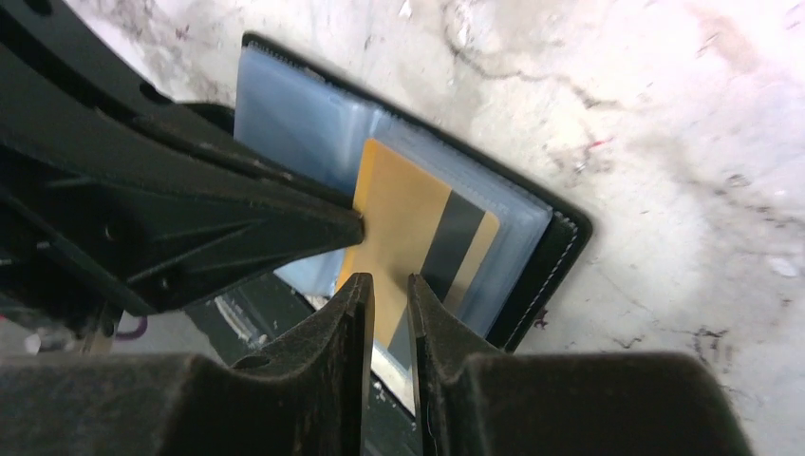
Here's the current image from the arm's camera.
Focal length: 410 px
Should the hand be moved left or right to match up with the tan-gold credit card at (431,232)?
Right, as far as I can tell.

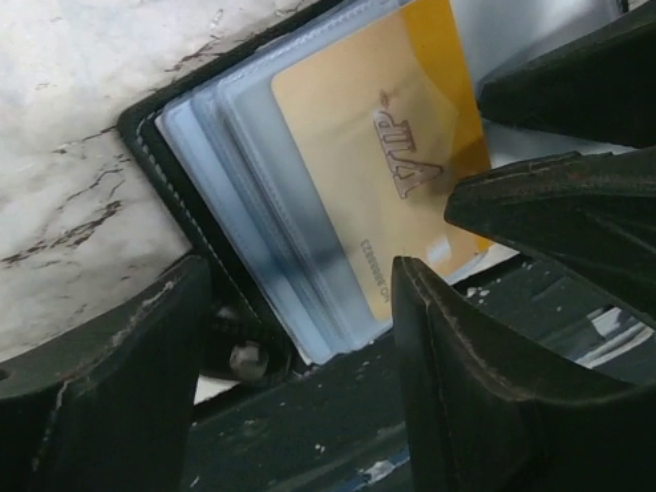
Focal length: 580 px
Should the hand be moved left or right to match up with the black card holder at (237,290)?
Left, as far as I can tell.

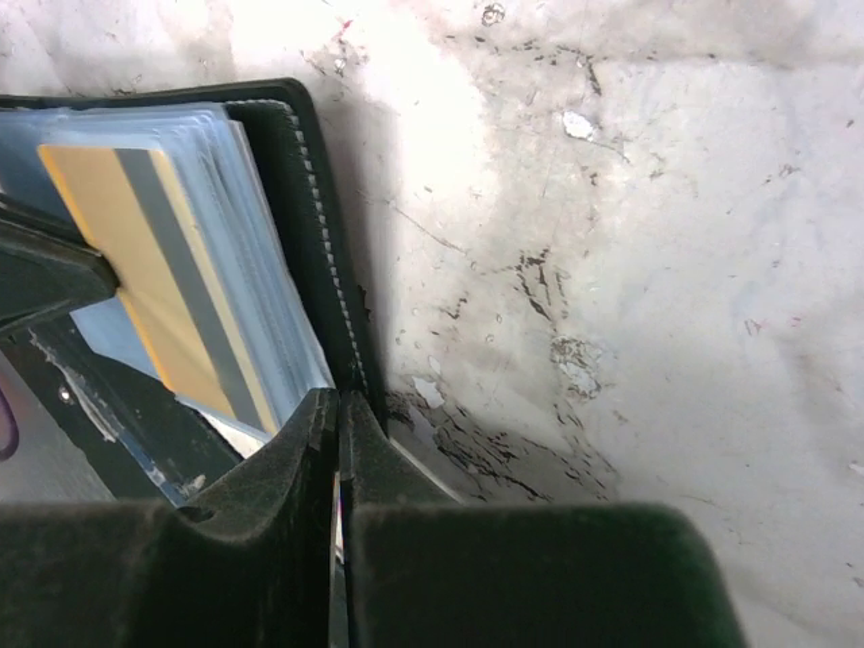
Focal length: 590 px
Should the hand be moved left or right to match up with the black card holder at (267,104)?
Left, as far as I can tell.

